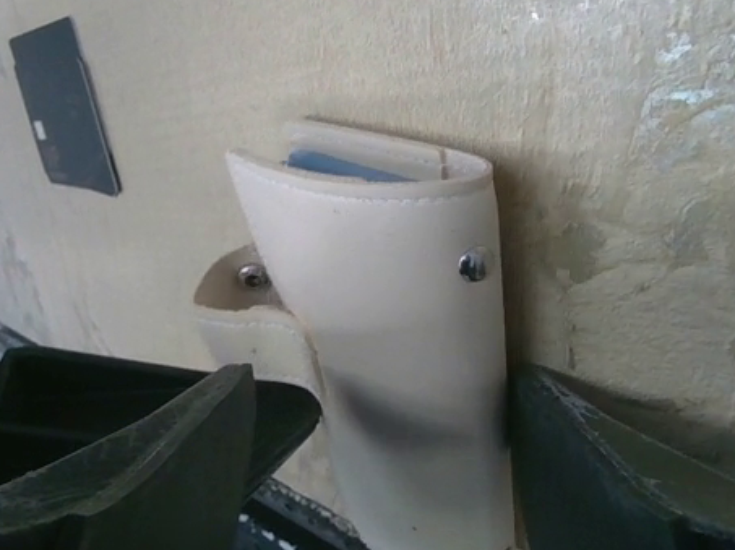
In which direction and by how much should the end effector translate sideways to align with the black card at pixel column 51, row 68?
139 millimeters to the left

how much further does the gripper need to advance to be level with the black card at pixel column 51, row 68
approx. 179 millimeters

